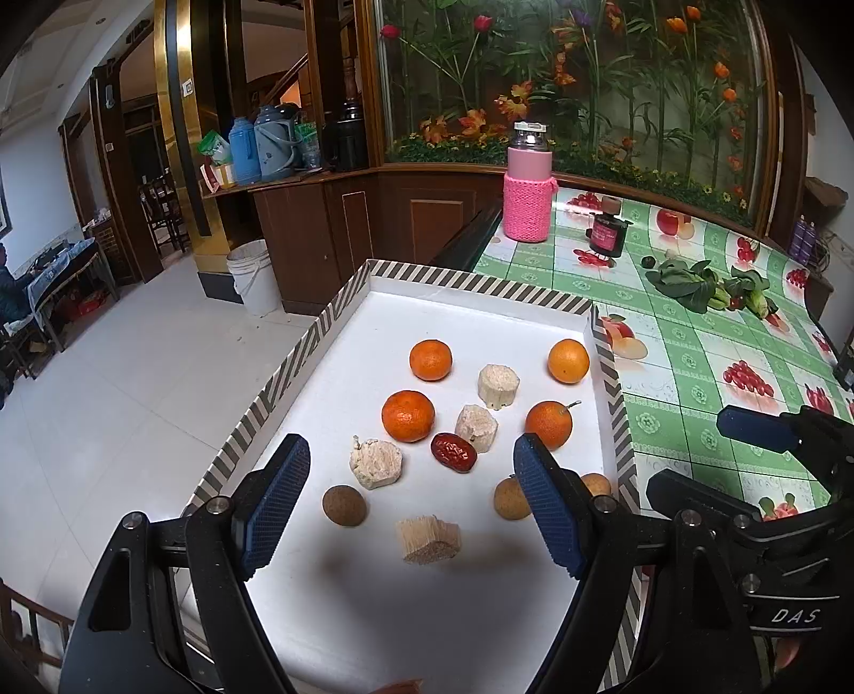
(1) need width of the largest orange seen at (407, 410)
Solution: Best guess: 3.1 centimeters.
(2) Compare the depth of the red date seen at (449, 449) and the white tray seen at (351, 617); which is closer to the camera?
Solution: Should be the white tray.
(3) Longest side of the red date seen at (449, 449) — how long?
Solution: 2.7 centimeters end to end.
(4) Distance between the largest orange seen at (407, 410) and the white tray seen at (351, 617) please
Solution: ~12.2 centimeters
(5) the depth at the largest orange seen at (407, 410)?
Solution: Depth: 19.0 centimeters.
